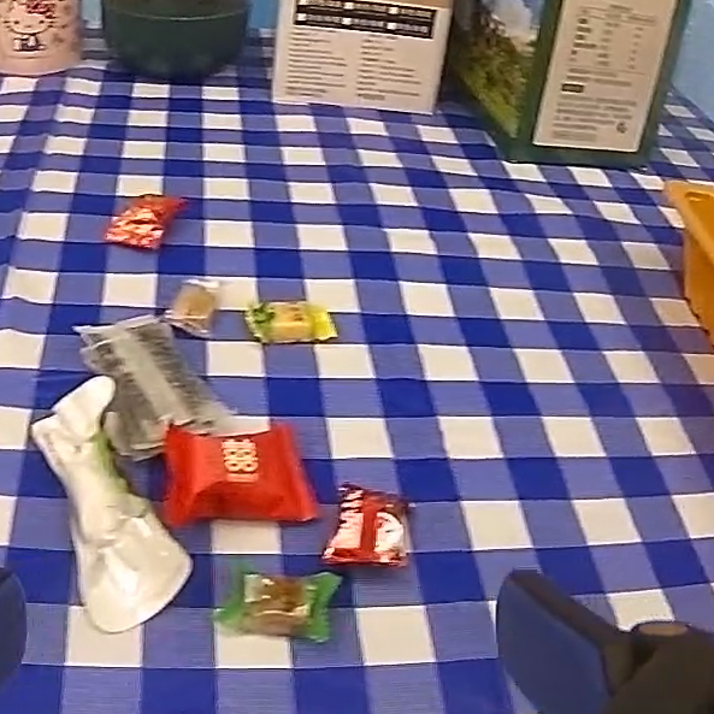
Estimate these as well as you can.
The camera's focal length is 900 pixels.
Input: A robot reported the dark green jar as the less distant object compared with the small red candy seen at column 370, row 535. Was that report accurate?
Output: no
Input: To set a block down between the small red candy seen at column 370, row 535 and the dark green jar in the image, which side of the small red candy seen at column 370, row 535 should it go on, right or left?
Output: left
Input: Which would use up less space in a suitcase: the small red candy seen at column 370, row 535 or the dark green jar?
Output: the small red candy
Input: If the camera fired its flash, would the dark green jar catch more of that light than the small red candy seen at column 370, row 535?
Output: no
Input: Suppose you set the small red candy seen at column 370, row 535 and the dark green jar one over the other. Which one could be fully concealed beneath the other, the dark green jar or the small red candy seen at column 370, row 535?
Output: the small red candy
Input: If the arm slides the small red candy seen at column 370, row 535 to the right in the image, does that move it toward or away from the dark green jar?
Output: away from
